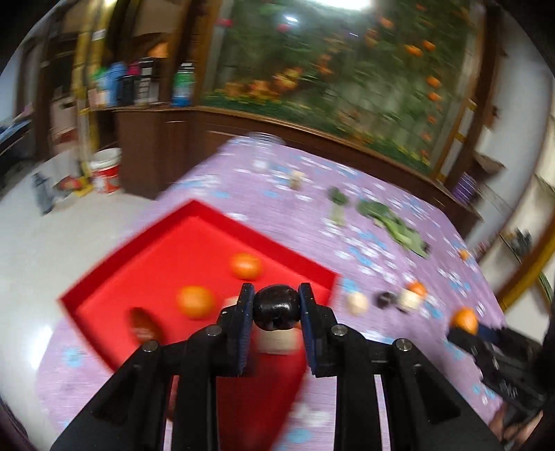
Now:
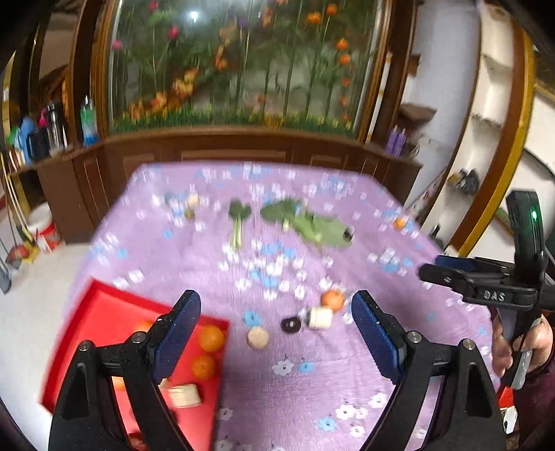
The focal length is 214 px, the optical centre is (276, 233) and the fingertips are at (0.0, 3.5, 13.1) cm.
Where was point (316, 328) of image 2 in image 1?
[403, 309]
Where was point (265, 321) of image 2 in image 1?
[360, 290]
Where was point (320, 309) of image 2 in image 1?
[409, 293]
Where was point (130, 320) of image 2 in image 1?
[225, 250]
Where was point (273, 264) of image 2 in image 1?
[368, 248]
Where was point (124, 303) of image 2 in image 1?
[221, 234]
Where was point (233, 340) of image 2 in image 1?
[335, 296]
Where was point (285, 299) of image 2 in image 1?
[378, 279]
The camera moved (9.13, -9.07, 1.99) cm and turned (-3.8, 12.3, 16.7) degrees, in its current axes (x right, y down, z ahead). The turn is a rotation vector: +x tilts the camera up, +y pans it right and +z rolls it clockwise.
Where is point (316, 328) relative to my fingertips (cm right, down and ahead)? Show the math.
Match in image 1: (403, 309)
Lens distortion: noticeable, but triangulation still works here
Corrected for the turn = (403, 309) rotated by (3.8, -12.3, -16.7) degrees = (358, 258)
Shift in y = 258 - 328 = -70 px
Pixels from centre = 258 - 233 = 25 px
Depth = (focal length * move down - pixels from centre * move ahead) / shift = (214 * (-9.07) - 25 * 1.99) / (-70) = (-1940.98 - 49.75) / (-70) = -1990.73 / (-70) = 28.4 cm
Right of the camera: about 5.7 cm
Down from the camera: about 13.7 cm
From the fingertips = (right, down, depth) - fingertips = (5.7, 13.7, 28.4) - (0.0, 3.5, 13.1) = (5.7, 10.2, 15.3) cm
Is that point where the fingertips would close? no
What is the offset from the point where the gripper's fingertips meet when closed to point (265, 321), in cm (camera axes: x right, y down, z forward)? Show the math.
Match in image 1: (360, 290)
Lens distortion: small
Corrected for the turn = (360, 290) rotated by (3.8, -12.3, -16.7) degrees = (320, 254)
Shift in y = 254 - 321 = -67 px
Pixels from centre = 254 - 233 = 21 px
Depth = (focal length * move down - pixels from centre * move ahead) / shift = (214 * (-9.07) - 21 * 1.99) / (-67) = (-1940.98 - 41.79) / (-67) = -1982.77 / (-67) = 29.6 cm
Right of the camera: about -1.6 cm
Down from the camera: about 12.9 cm
From the fingertips = (right, down, depth) - fingertips = (-1.6, 12.9, 29.6) - (0.0, 3.5, 13.1) = (-1.6, 9.4, 16.5) cm
Is that point where the fingertips would close? no
